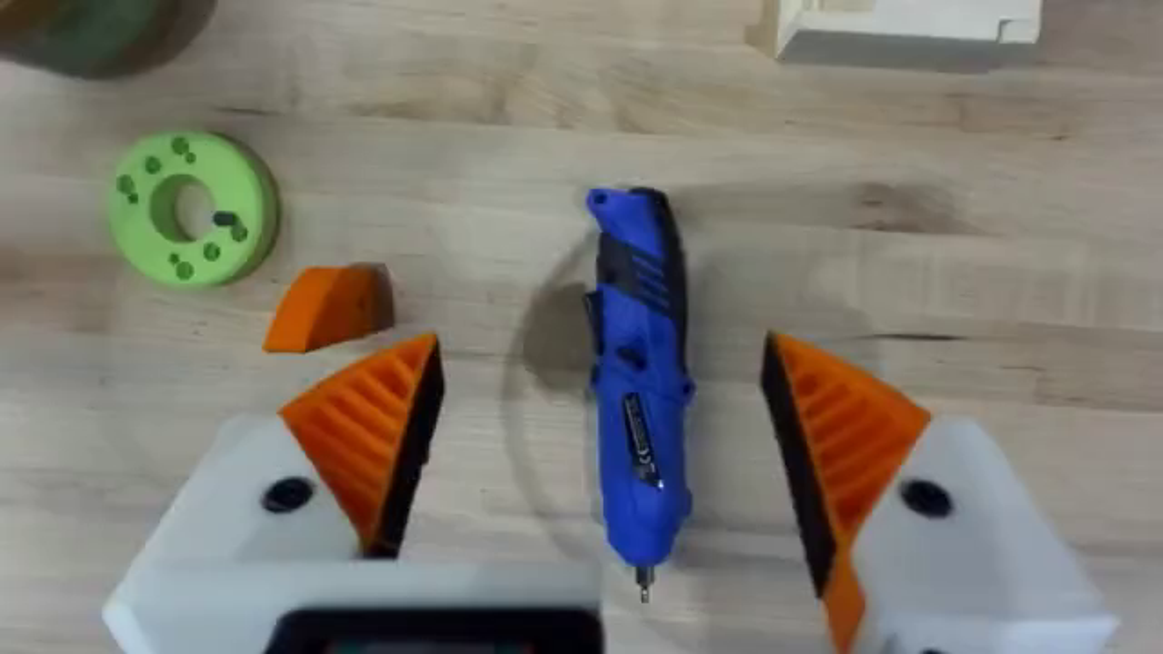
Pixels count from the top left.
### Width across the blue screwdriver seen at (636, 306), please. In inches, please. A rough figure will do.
2 inches.

